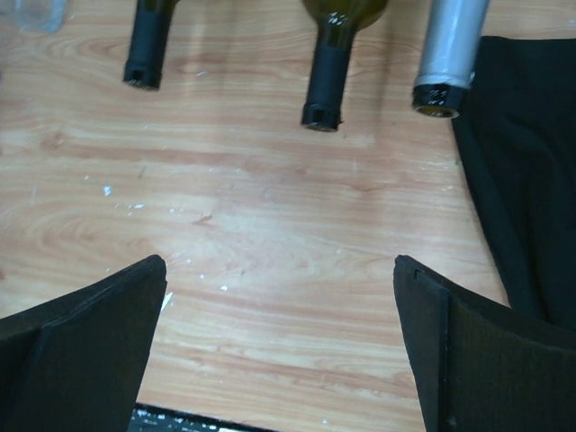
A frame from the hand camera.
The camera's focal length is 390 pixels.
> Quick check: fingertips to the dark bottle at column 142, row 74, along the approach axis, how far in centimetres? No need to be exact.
20
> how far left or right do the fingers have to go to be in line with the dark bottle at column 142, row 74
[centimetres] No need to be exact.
12 left
